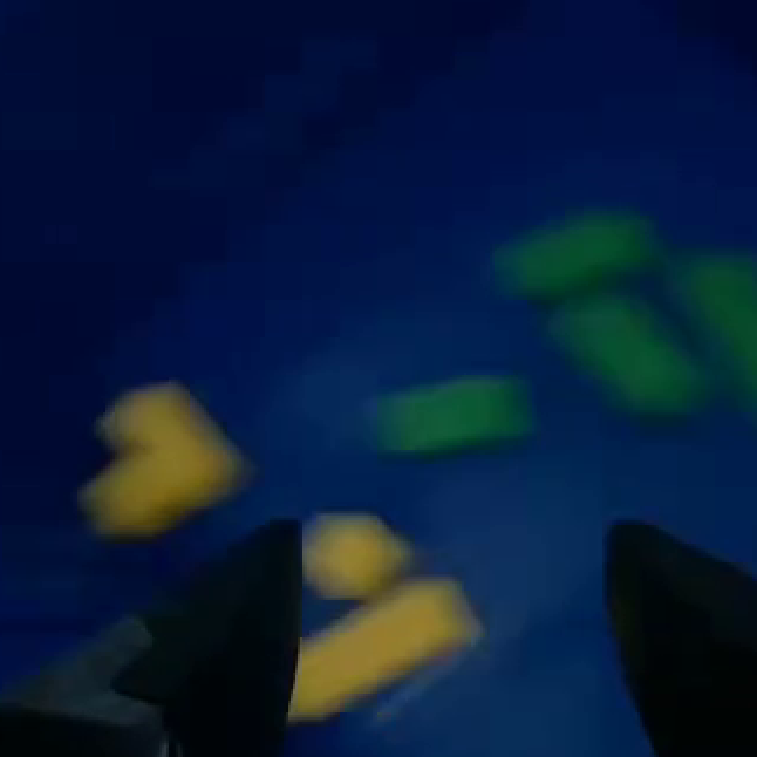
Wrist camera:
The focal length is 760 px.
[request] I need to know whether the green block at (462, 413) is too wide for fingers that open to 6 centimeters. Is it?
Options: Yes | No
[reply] No
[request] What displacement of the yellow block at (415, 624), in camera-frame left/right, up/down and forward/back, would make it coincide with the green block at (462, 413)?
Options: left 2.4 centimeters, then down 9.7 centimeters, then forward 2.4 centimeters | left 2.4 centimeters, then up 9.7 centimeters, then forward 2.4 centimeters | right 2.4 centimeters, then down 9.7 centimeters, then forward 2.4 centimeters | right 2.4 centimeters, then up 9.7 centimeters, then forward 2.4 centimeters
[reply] right 2.4 centimeters, then up 9.7 centimeters, then forward 2.4 centimeters
